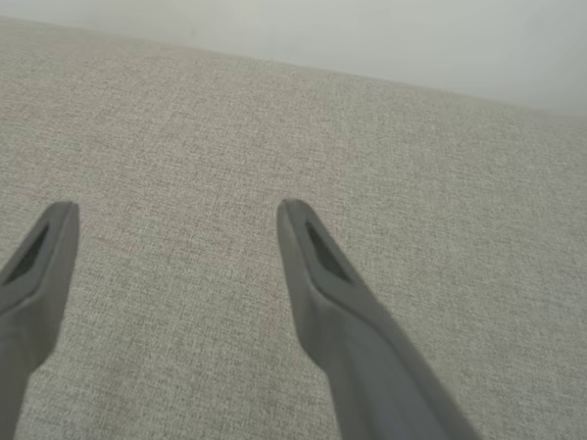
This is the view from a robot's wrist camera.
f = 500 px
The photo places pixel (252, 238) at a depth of 8.4 in.
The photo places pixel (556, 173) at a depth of 11.2 in.
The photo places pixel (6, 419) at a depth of 2.6 in.
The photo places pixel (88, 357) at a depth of 6.6 in.
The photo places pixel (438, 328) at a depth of 8.0 in.
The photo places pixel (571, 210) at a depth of 10.4 in.
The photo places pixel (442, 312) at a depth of 8.2 in.
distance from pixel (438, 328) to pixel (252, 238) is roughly 3.0 in
